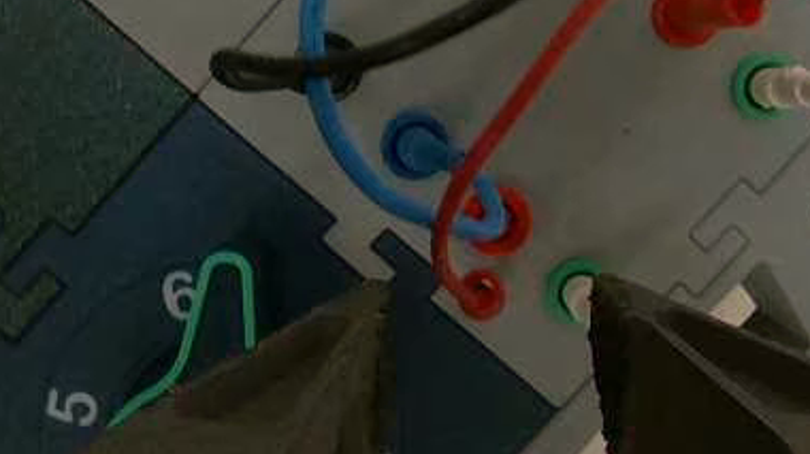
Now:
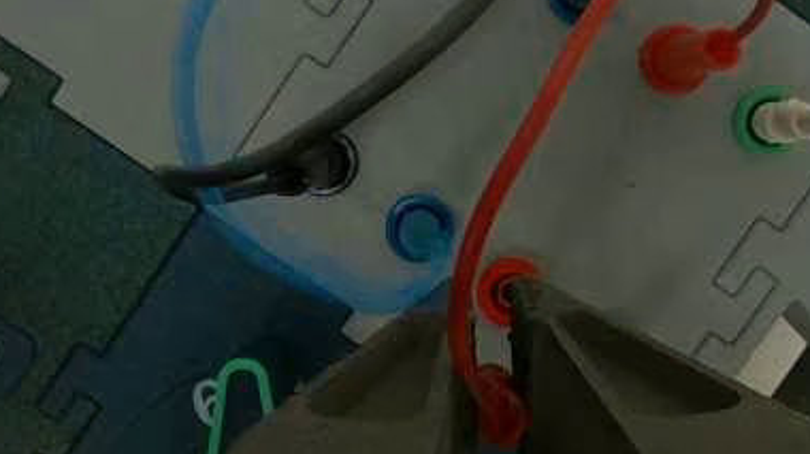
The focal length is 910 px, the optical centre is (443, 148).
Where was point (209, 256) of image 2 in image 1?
[197, 147]
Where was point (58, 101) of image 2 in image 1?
out of view
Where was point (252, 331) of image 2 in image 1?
[234, 228]
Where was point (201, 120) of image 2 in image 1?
[209, 8]
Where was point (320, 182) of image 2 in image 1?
[325, 87]
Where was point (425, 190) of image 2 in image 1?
[426, 109]
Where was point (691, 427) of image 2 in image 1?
on the gripper
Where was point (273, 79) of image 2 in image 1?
out of view
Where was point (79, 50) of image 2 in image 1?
out of view
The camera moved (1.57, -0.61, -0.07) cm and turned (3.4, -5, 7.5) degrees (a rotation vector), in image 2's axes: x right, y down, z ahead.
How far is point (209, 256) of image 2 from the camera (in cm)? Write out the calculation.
In image 1: (197, 147)
Lens distortion: small
Corrected for the turn = (197, 147) rotated by (-3.4, 5, -7.5) degrees = (285, 227)
Disparity in x = 285 - 209 = 76 px
Pixels from centre = 285 - 443 = -158 px
Depth = (focal length * move right - pixels from centre * move ahead) / disparity = (910 * 1.57 - (-158) * (-0.07)) / 76 = (1428.7 - 11.06) / 76 = 1417.64 / 76 = 18.7 cm
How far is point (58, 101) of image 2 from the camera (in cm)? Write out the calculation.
In image 1: out of view, so can't triangulate
Depth: about 18.3 cm
